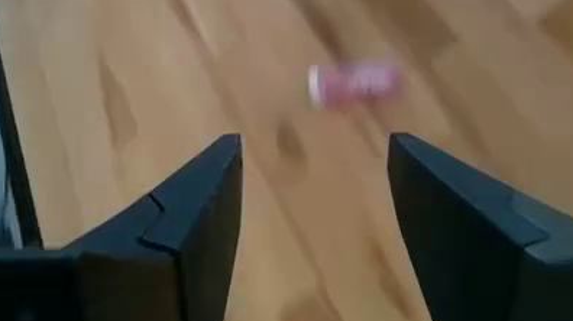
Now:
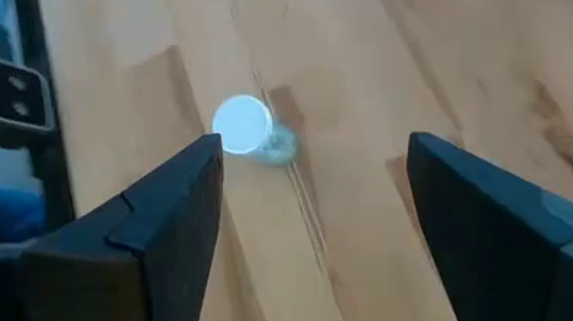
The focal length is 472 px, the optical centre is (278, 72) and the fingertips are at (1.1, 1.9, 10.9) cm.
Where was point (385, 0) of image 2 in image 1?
[269, 180]
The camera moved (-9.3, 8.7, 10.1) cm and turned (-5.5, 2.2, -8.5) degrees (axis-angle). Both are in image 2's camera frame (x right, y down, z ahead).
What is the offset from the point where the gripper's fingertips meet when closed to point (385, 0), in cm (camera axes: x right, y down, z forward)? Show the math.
In image 1: (269, 180)
Lens distortion: small
With the camera's turn undone = (269, 180) rotated by (5.5, -2.2, 8.5) degrees = (239, 130)
Disparity in x = 239 - 385 = -146 px
Pixels from centre = 239 - 278 = -39 px
Depth = (focal length * move right - pixels from centre * move ahead) / disparity = (472 * (-9.3) - (-39) * 10.1) / (-146) = (-4389.6 - (-393.9)) / (-146) = -3995.7 / (-146) = 27.4 cm
Right of the camera = (x - centre x) * depth / focal length = (385 - 278) * 27.4 / 472 = 6.2 cm
Down from the camera = (y - centre y) * depth / focal length = (0 - 72) * 27.4 / 472 = -4.2 cm
From the fingertips = (right, down, depth) - fingertips = (6.2, -4.2, 27.4) - (1.1, 1.9, 10.9) = (5.1, -6.1, 16.5) cm
If I closed now, would that point be between the fingertips? no
